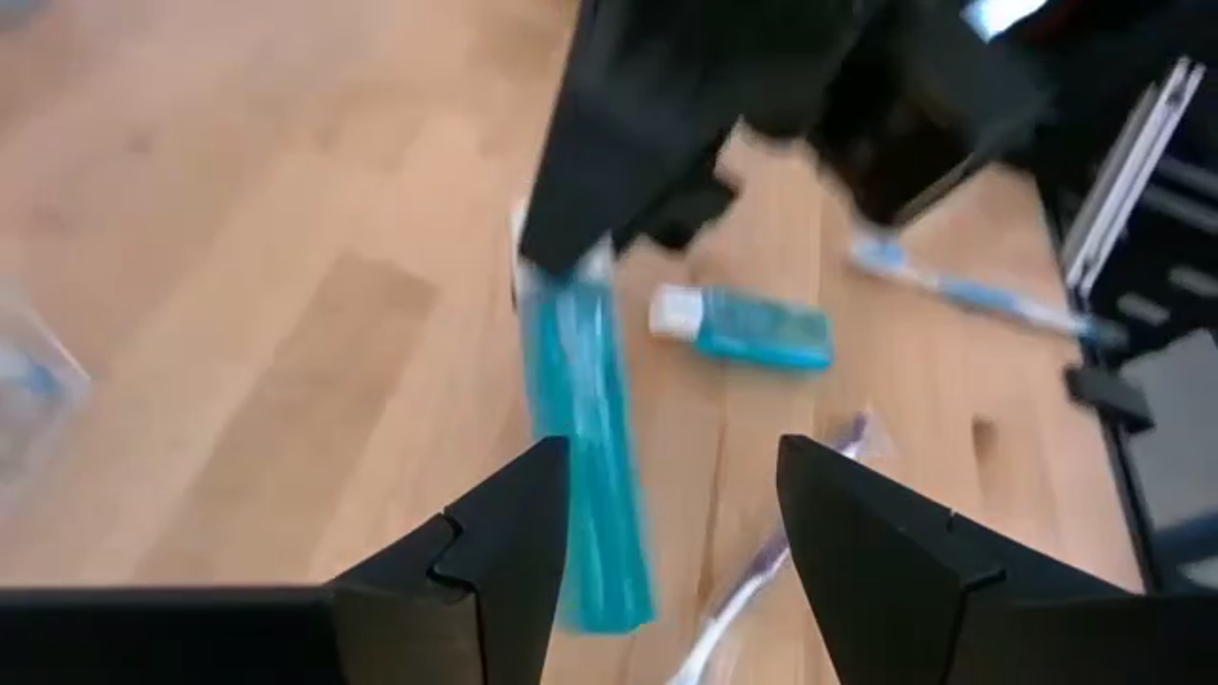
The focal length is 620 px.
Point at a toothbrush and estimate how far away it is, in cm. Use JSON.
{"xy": [878, 255], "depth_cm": 36.6}
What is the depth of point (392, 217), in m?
0.287
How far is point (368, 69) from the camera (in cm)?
33.1
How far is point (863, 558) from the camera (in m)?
0.077
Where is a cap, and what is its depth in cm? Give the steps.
Pixel: (678, 311)
Endpoints: (652, 306), (702, 316)
Apparent span = √((702 − 652)² + (316 − 306)²) = 51 px
True span ≈ 2.4 cm
Distance from the camera = focal length × true span / apparent span = 620 × 2.4 / 51 = 29.2 cm
